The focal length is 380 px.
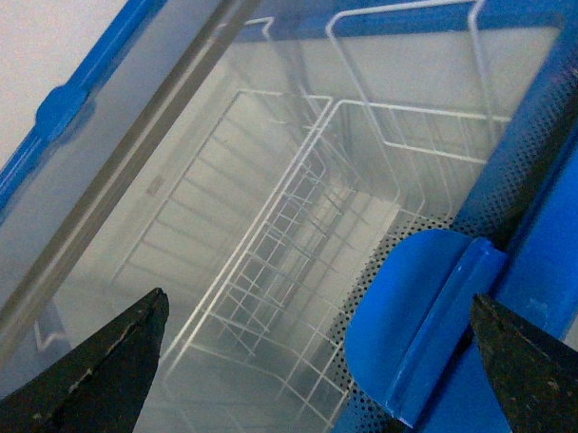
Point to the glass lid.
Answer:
(199, 182)

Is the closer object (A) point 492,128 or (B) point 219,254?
(A) point 492,128

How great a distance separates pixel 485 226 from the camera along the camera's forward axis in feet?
0.542

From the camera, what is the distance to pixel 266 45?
451mm

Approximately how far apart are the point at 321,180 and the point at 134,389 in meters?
0.582

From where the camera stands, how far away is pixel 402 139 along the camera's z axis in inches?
16.65

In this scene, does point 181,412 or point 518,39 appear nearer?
point 518,39

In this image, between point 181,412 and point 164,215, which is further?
point 164,215

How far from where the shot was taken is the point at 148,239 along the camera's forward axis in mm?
583

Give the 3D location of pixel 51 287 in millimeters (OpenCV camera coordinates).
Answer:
(-175, 52, 274)

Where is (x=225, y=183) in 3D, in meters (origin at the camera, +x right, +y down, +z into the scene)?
(-0.107, -0.055, 0.643)

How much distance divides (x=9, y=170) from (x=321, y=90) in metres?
0.413

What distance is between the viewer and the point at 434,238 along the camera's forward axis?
0.514 ft

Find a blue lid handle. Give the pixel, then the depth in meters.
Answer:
(428, 323), 0.140 meters

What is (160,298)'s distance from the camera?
9.3 cm

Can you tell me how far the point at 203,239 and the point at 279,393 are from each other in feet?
0.918

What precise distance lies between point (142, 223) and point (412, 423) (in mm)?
514

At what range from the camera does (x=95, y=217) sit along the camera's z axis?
0.280 m

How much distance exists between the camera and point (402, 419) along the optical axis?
13.4 centimetres
